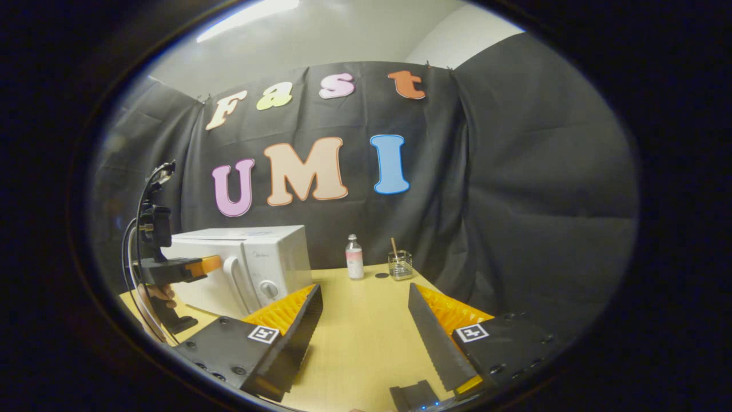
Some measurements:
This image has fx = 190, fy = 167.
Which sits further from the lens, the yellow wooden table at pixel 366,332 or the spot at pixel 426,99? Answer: The spot at pixel 426,99
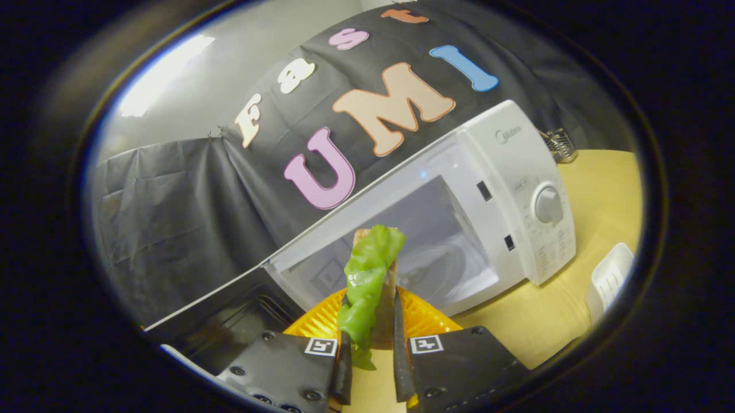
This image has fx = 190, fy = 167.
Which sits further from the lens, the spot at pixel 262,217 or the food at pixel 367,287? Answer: The spot at pixel 262,217
